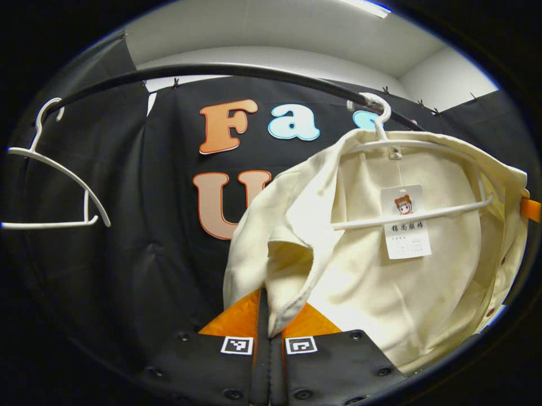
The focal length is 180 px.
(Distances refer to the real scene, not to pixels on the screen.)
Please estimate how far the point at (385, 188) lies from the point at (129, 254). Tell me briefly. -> Roughly 0.809m in a straight line.
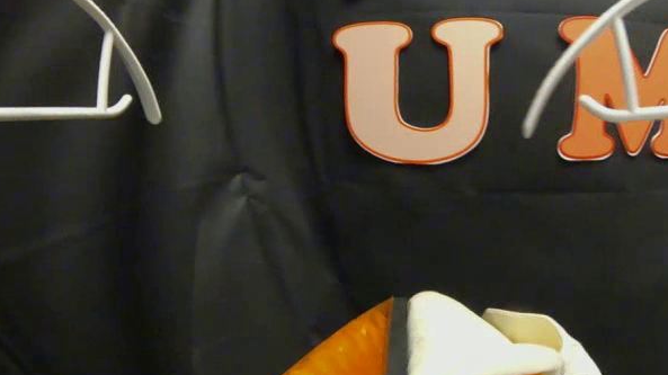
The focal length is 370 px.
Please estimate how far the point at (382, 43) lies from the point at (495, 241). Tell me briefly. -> Roughly 0.484m in a straight line.
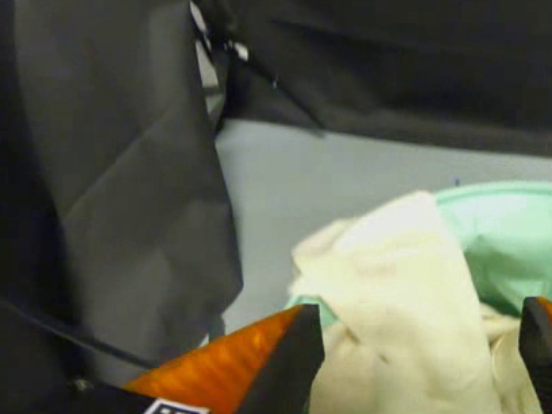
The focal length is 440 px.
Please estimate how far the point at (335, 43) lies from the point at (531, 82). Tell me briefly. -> Roughly 0.426m in a straight line.
